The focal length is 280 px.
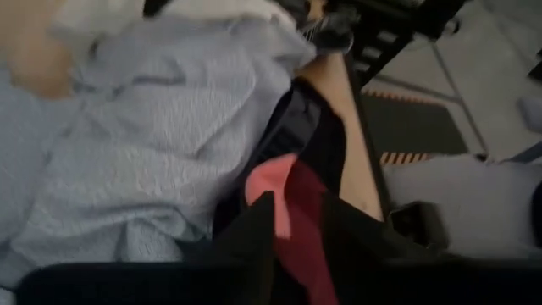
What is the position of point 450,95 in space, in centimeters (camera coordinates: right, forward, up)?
(142.8, 218.4, 48.3)

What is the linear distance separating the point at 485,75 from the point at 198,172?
3.33m

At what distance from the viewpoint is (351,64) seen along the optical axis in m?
0.44

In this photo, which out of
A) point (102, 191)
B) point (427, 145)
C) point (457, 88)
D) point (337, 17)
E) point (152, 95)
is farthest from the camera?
point (457, 88)

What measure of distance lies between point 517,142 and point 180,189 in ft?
9.70

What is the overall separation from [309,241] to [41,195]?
0.14 metres

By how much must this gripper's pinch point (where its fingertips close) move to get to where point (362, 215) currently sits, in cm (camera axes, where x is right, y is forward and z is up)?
(1.6, -2.9, 0.1)

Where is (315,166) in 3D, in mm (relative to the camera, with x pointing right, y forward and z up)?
(30, 196, -8)

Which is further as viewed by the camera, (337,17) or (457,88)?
(457,88)

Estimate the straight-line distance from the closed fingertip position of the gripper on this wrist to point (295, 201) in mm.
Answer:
53

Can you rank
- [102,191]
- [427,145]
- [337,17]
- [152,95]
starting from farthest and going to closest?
[427,145], [337,17], [152,95], [102,191]

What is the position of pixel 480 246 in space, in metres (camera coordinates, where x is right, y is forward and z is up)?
(0.429, 0.561, -0.187)

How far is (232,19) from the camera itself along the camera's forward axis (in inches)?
11.23

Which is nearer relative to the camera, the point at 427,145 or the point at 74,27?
the point at 74,27

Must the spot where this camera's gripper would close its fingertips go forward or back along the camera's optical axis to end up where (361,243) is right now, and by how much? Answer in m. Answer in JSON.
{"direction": "back", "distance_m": 0.043}

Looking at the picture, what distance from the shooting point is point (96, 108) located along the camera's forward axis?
0.19 meters

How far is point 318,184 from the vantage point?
188 mm

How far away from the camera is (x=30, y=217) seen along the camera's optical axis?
14.0 cm

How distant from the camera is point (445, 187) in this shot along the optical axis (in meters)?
0.66

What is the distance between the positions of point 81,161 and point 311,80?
0.30 m

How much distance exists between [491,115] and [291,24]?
2696 mm

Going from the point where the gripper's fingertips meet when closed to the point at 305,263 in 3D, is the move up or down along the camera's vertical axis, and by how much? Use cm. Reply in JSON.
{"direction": "down", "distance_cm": 4.0}

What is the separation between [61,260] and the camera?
14.8 cm

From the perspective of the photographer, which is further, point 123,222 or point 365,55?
point 365,55

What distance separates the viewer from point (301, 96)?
0.21 metres

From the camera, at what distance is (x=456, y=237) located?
0.57 m

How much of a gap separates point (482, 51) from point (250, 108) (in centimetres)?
366.2
